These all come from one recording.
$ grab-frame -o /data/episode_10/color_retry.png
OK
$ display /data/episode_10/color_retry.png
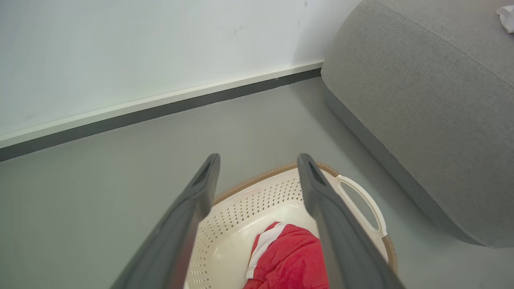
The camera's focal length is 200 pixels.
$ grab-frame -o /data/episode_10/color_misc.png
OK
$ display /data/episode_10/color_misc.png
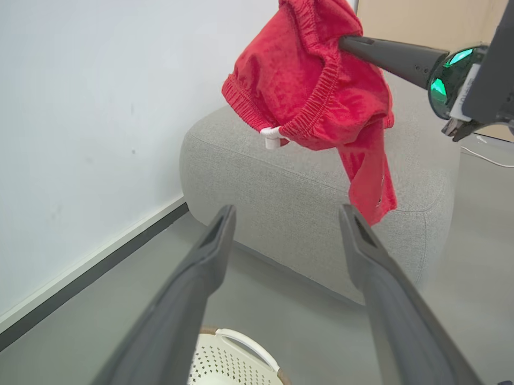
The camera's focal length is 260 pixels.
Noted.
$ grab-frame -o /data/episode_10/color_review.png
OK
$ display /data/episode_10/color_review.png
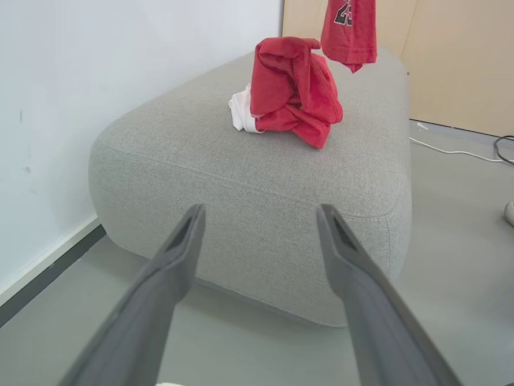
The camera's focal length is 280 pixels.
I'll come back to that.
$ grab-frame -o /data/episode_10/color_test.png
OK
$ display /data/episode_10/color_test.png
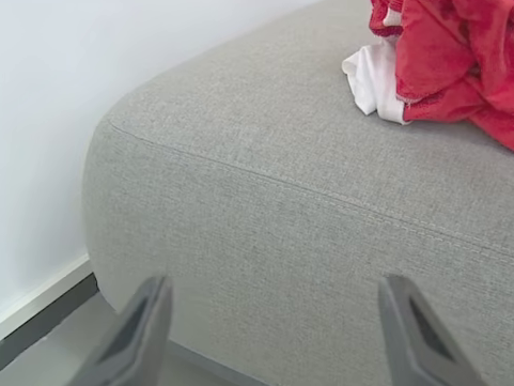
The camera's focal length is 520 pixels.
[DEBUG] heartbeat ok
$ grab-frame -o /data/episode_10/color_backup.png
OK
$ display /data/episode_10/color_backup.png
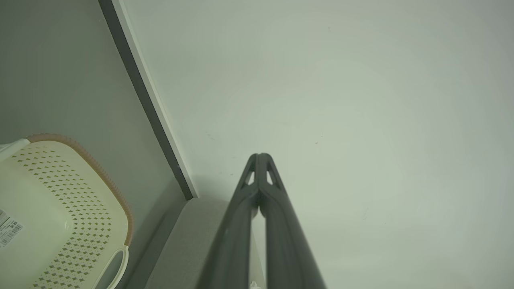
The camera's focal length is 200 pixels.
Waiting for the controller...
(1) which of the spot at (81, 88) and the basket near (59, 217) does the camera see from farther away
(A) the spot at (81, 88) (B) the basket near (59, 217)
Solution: A
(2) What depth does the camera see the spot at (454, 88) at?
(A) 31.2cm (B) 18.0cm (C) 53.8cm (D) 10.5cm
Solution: C
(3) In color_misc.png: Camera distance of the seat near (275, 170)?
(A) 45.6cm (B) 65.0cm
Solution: A
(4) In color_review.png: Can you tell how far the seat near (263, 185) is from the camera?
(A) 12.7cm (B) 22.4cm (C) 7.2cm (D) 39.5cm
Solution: D
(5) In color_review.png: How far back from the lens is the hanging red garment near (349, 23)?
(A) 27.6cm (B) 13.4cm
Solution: A
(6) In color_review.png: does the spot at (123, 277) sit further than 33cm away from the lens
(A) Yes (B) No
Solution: A
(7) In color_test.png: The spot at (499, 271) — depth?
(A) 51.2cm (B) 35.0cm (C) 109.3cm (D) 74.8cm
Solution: B
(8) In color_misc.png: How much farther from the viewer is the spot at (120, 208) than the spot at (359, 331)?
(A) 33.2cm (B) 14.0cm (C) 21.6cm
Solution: B
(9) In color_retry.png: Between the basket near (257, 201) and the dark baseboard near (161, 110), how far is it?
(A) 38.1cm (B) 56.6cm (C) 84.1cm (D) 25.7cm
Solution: A
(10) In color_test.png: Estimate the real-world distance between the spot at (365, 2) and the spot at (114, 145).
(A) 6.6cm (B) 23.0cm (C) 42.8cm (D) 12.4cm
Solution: C
